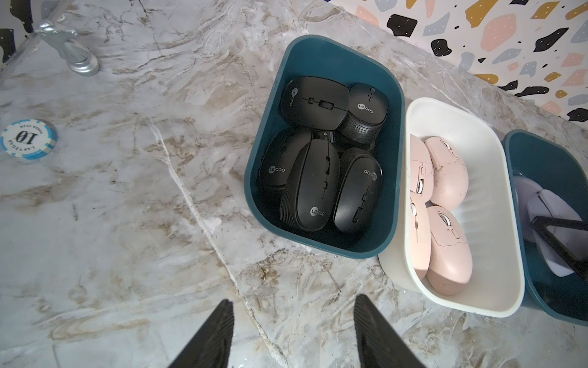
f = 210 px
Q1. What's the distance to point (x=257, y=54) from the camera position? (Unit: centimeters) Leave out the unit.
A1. 32

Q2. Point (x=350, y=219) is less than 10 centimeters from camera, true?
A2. no

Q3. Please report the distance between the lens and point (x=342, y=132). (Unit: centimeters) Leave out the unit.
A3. 26

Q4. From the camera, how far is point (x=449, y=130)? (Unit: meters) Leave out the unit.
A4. 0.32

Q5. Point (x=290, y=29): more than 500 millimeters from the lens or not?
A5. no

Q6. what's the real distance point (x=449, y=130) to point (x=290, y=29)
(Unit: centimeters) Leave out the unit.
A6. 30

